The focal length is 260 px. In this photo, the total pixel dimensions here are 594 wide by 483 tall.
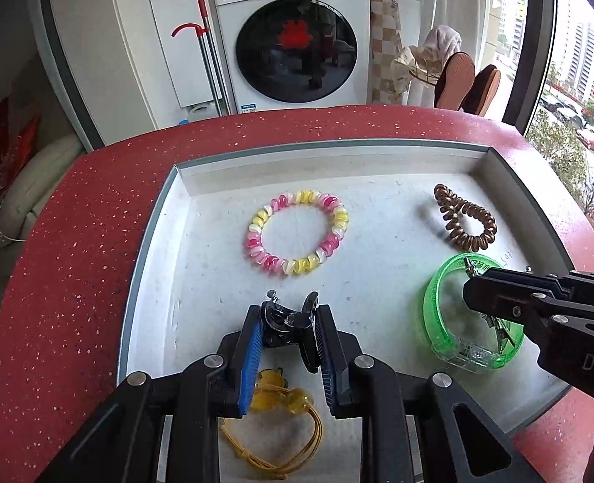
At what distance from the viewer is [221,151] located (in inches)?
9.88

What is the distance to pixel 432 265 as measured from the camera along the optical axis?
150 millimetres

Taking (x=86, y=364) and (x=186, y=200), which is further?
(x=186, y=200)

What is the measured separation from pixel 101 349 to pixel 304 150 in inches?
8.25

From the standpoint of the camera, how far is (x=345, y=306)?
0.455ft

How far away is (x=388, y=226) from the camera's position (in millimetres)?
171

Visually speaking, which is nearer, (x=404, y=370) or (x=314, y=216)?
(x=404, y=370)

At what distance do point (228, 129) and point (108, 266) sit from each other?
0.20 m

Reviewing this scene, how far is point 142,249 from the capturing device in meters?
0.13

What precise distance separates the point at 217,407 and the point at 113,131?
1.07 meters

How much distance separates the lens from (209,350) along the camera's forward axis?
5.05 inches

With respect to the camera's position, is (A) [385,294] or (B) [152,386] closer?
(B) [152,386]

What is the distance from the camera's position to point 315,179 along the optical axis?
0.664ft

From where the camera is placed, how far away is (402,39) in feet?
2.66

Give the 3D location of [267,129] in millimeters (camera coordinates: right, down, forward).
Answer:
(-33, -127, 270)

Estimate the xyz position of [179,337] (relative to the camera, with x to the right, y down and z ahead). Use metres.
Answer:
(-0.069, 0.057, 0.133)

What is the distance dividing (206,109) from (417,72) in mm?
915

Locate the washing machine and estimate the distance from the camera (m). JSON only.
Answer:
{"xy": [291, 41], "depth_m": 0.786}
